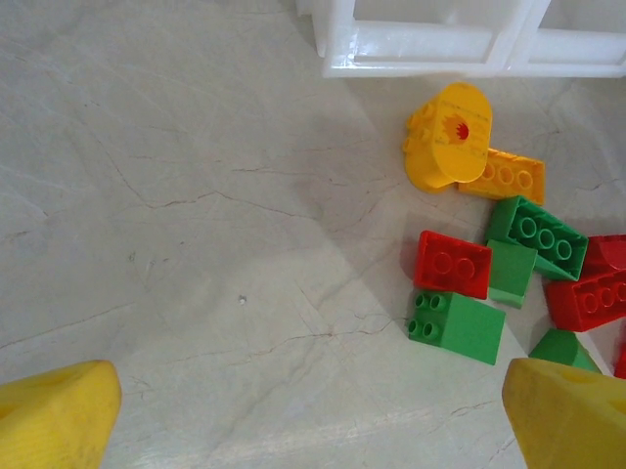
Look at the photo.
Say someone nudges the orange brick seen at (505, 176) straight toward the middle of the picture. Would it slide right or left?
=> left
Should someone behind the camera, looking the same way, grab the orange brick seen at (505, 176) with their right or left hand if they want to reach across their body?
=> left
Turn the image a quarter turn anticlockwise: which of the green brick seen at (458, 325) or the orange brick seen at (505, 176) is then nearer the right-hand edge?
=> the green brick
